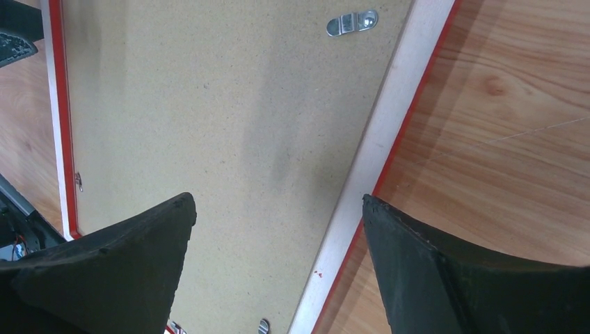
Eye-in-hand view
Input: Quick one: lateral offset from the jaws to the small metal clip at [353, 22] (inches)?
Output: right: 1.4
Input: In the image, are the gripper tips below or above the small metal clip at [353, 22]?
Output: below
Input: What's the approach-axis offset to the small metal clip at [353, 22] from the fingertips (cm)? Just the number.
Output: 5.9
